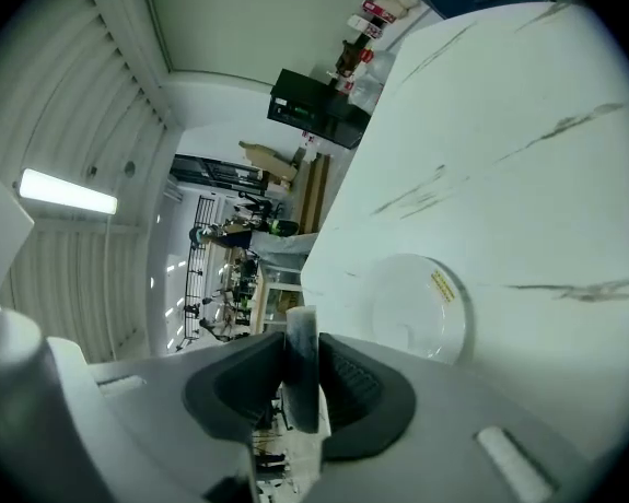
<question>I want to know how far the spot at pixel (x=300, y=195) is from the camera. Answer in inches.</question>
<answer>around 121.2 inches</answer>
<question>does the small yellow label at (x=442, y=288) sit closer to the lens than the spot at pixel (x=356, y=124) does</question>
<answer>yep</answer>
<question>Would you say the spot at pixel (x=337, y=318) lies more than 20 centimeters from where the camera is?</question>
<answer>yep</answer>
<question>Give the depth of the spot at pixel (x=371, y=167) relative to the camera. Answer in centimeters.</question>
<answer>around 29.3 centimeters</answer>
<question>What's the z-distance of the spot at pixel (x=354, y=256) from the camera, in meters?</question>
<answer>around 0.303 meters</answer>
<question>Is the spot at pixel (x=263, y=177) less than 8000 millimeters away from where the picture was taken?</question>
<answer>yep</answer>
